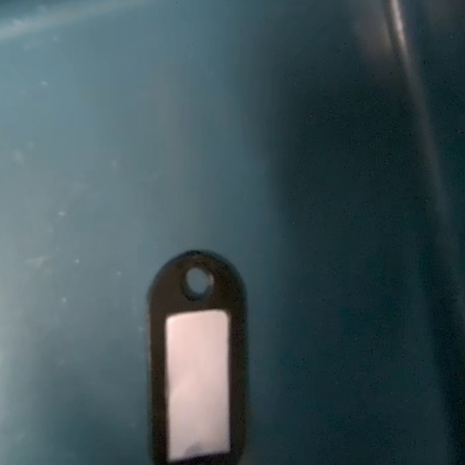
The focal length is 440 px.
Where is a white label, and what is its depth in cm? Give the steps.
Location: (197, 381)
Edges: (165, 386), (230, 386)
Apparent size = 230 − 165 = 65 px
Physical size ≈ 1.4 cm
Distance from the camera = focal length × physical size ÷ apparent size = 440 × 1.4 ÷ 65 = 9.5 cm
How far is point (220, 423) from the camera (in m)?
0.096
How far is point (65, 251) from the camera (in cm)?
9.4
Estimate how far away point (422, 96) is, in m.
0.107
